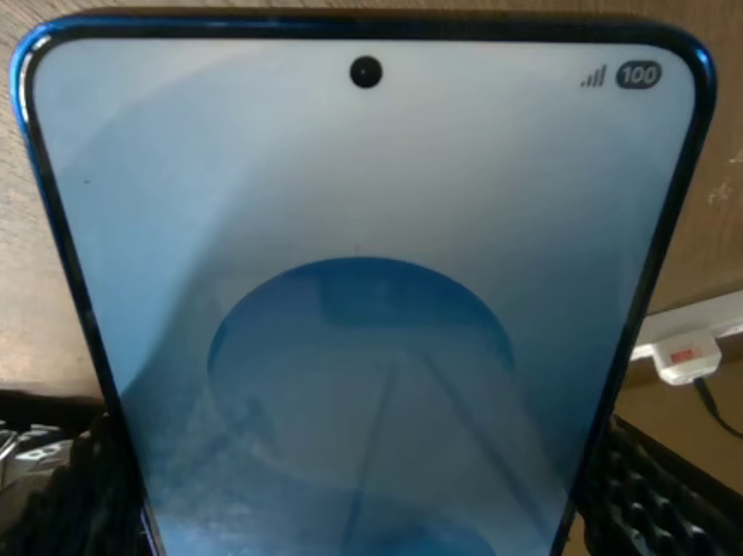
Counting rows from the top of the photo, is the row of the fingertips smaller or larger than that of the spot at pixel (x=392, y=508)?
smaller
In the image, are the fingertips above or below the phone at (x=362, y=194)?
below
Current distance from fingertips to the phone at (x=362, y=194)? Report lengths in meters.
0.049
